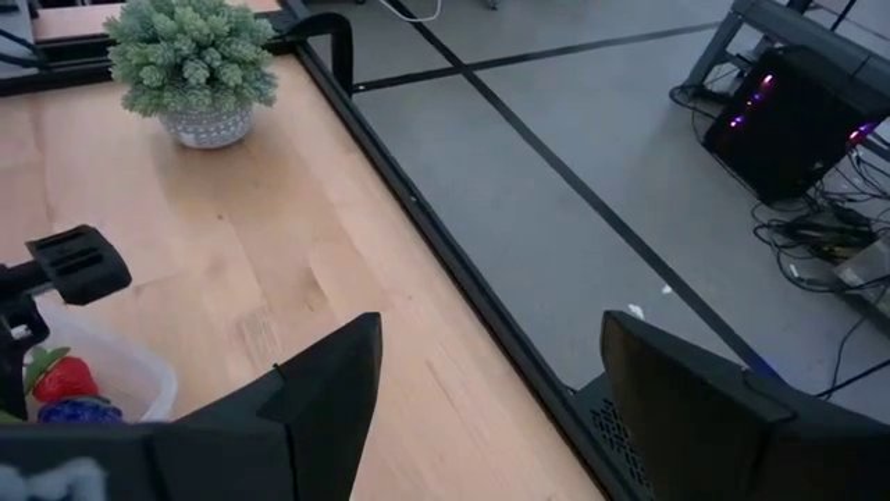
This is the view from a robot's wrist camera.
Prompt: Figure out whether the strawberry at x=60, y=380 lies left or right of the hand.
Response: Left.

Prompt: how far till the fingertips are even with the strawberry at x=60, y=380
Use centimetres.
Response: 15.3 cm.

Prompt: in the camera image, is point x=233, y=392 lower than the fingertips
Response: Yes.

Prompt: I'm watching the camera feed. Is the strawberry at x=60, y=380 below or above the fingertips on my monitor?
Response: Below.

